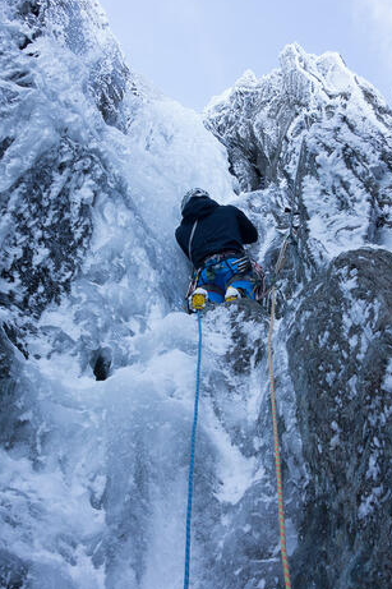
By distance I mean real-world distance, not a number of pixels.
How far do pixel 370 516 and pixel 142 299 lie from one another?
2855mm

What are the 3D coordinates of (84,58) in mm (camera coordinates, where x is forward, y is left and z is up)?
(6292, 1599, 3417)

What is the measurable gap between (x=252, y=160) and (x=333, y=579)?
11367 millimetres

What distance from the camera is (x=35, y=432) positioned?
2.61 m

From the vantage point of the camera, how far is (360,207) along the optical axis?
345cm

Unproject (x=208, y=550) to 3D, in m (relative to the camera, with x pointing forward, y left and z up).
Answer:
(2.24, -0.07, -1.31)

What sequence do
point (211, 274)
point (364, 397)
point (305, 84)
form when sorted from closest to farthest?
1. point (364, 397)
2. point (211, 274)
3. point (305, 84)

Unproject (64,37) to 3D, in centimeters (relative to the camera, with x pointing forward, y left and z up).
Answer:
(583, 175, 344)

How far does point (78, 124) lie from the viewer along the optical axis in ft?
15.3

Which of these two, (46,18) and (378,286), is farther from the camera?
(46,18)

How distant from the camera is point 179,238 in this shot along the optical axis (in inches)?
206

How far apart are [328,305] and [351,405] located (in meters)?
0.72

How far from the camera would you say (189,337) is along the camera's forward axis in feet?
11.8

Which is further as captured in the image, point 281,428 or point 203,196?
point 203,196

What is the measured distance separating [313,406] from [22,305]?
2.25 metres

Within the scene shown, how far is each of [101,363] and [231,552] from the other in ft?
5.71

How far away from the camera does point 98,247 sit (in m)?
4.15

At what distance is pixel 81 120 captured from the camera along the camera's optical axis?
4.72m

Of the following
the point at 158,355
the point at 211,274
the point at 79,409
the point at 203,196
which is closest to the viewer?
the point at 79,409

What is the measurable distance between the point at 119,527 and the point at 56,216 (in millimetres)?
2687

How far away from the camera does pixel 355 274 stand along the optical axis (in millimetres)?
2504

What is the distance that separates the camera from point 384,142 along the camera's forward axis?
414cm

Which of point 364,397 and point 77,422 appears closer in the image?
point 364,397
